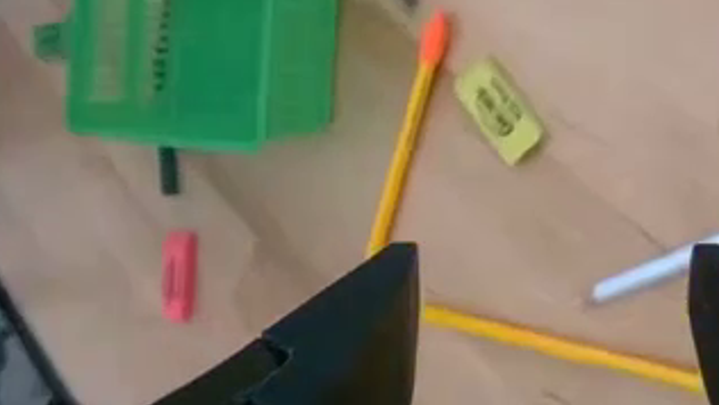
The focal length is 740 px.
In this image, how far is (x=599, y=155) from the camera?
282mm

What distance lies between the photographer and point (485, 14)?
0.314m

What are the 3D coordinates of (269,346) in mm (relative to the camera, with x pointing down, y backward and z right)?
(14, -76, -8)

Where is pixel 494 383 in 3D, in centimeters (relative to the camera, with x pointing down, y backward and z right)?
(7.7, -31.9, 5.9)

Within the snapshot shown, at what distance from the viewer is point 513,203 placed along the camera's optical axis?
30.9 cm

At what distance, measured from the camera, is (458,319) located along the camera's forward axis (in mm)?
324

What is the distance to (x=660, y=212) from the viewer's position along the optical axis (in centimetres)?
26.7

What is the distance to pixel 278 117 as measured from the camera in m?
0.334

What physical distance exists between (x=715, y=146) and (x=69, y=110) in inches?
12.84

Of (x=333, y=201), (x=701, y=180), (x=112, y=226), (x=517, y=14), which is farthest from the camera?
(x=112, y=226)

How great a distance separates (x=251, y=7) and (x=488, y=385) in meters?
0.230

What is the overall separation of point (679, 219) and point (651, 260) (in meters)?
0.019

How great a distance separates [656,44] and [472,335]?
0.147 m

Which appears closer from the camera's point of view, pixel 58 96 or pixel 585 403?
pixel 585 403

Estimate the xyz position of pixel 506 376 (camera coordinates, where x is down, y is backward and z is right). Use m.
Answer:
(0.074, -0.315, 0.064)

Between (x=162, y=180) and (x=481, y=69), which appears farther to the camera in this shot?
(x=162, y=180)

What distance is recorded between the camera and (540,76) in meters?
0.298

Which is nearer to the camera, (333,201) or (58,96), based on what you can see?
(333,201)

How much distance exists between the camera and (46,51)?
541 mm

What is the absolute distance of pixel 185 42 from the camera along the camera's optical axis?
44.1 cm

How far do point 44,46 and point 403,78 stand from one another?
0.309 meters

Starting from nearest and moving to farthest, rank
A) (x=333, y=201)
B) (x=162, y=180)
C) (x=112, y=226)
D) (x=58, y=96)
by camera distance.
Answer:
(x=333, y=201) → (x=162, y=180) → (x=112, y=226) → (x=58, y=96)

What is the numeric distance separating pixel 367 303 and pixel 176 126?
0.356 metres
